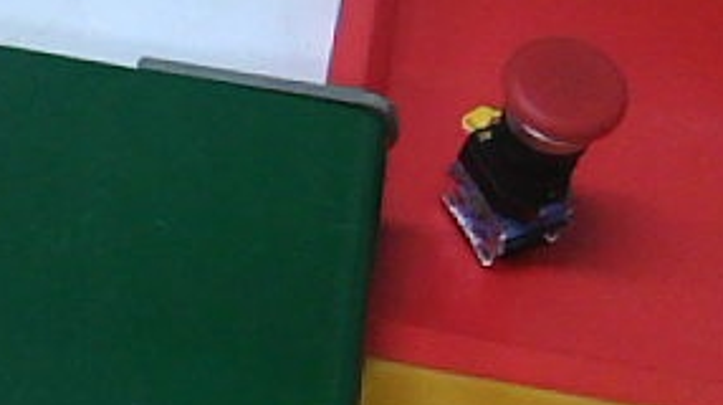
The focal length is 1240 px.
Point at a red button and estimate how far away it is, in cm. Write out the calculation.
Location: (565, 82)
Endpoints: (506, 93), (625, 93)
Apparent size = 625 - 506 = 119 px
Real size: about 3.5 cm
Depth = focal length * real size / apparent size = 1240 * 3.5 / 119 = 36.5 cm
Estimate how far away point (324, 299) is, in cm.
34.0
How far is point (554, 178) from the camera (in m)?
0.392
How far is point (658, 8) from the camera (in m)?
0.498
